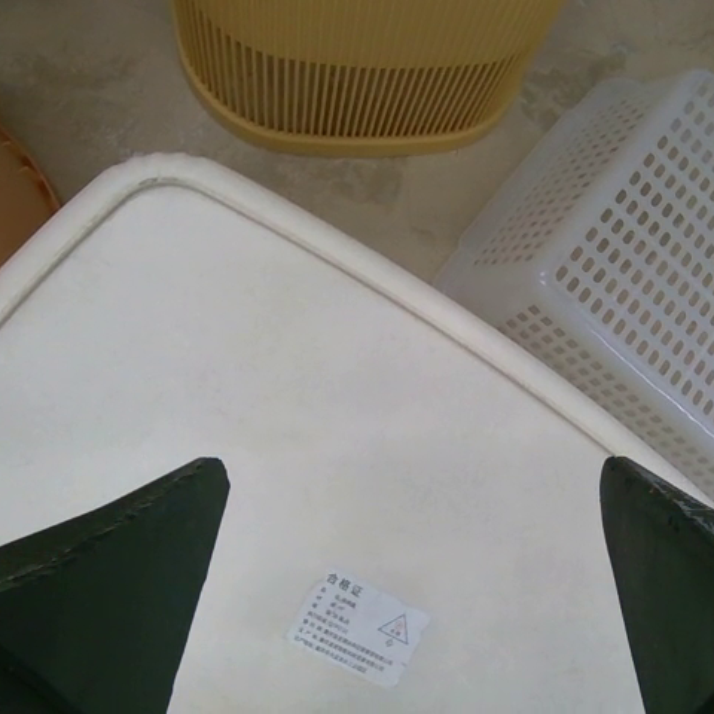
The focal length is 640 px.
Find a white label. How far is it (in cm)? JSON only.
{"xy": [357, 628], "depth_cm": 24.3}
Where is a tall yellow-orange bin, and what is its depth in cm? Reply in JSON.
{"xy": [335, 78], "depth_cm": 36.0}
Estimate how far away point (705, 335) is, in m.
0.392
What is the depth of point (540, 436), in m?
0.264
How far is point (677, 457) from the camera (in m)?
0.400
